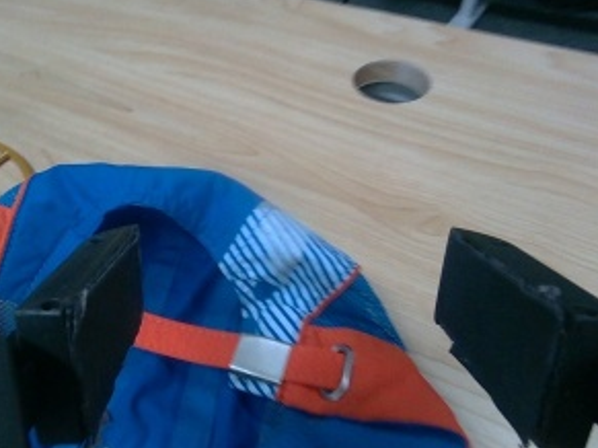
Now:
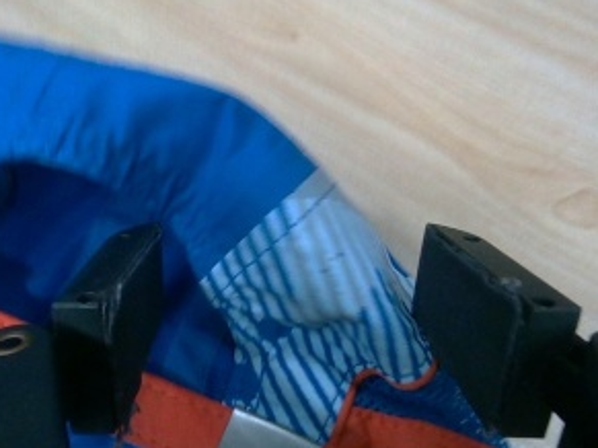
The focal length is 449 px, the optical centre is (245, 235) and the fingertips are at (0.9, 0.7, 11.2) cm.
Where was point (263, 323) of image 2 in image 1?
[256, 285]
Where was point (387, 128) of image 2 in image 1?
[315, 197]
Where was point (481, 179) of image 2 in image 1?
[374, 217]
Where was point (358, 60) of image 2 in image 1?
[295, 161]
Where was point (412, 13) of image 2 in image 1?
[324, 132]
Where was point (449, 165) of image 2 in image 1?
[354, 212]
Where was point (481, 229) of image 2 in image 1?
[376, 243]
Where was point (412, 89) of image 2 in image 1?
[329, 173]
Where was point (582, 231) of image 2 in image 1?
[436, 237]
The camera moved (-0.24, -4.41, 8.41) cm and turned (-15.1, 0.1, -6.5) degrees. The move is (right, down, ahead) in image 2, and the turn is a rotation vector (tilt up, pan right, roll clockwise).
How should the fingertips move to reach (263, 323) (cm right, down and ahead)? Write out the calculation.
In image 1: (256, 285)
Lens distortion: small
Without the rotation = (256, 285) rotated by (15.1, -0.1, 6.5) degrees = (256, 167)
Parallax in y = 167 − 323 = -156 px
Pixels from centre = 167 − 235 = -68 px
Depth = (focal length × move down − pixels from centre × move ahead) ÷ parallax = (449 × (-4.41) − (-68) × 8.41) ÷ (-156) = (-1980.09 − (-571.88)) ÷ (-156) = -1408.21 ÷ (-156) = 9.0 cm
Right of the camera = (x − centre x) × depth ÷ focal length = (263 − 245) × 9.0 ÷ 449 = 0.4 cm
Down from the camera = (y − centre y) × depth ÷ focal length = (323 − 235) × 9.0 ÷ 449 = 1.8 cm
Offset = (right, down, depth) − fingertips = (0.4, 1.8, 9.0) − (0.9, 0.7, 11.2) = (-0.5, 1.1, -2.2) cm
Is that point where the fingertips would close? yes
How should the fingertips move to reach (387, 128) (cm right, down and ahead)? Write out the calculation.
In image 1: (315, 197)
Lens distortion: small
Without the rotation = (315, 197) rotated by (15.1, -0.1, 6.5) degrees = (329, 81)
Parallax in x = 329 − 387 = -58 px
Pixels from centre = 329 − 245 = 84 px
Depth = (focal length × move right − pixels from centre × move ahead) ÷ parallax = (449 × (-0.24) − 84 × 8.41) ÷ (-58) = (-107.76 − 706.44) ÷ (-58) = -814.2 ÷ (-58) = 14.0 cm
Right of the camera = (x − centre x) × depth ÷ focal length = (387 − 245) × 14.0 ÷ 449 = 4.4 cm
Down from the camera = (y − centre y) × depth ÷ focal length = (128 − 235) × 14.0 ÷ 449 = -3.3 cm
Offset = (right, down, depth) − fingertips = (4.4, -3.3, 14.0) − (0.9, 0.7, 11.2) = (3.5, -4.0, 2.8) cm
Is that point where the fingertips would close? no
